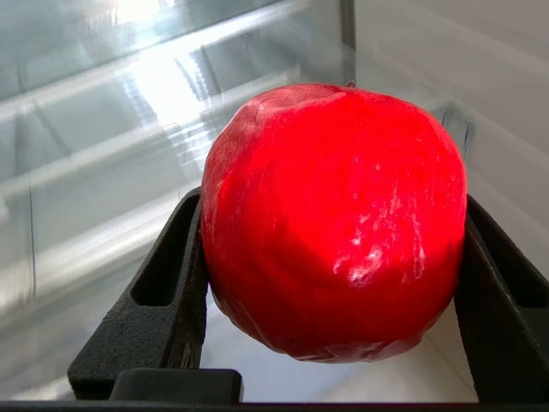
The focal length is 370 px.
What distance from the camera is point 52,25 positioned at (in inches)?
13.95

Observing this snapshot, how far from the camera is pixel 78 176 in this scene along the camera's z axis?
493 mm

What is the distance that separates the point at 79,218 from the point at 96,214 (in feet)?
0.067

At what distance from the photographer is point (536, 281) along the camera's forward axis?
78mm

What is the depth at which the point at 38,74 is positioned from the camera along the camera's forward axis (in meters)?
0.369

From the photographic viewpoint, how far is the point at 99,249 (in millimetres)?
491

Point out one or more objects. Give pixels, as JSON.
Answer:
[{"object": "apple", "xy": [332, 223]}]

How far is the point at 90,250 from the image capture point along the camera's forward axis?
0.487 metres

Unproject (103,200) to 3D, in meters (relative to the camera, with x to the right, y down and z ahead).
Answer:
(-0.218, -0.007, 0.486)

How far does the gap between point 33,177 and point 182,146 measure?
184 millimetres

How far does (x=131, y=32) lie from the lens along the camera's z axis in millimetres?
384

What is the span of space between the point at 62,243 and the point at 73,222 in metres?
0.028

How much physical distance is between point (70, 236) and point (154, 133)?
0.554 ft

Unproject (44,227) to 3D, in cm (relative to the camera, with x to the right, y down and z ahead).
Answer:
(-27.9, 2.6, 46.4)

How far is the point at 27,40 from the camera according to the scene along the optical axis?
1.156ft
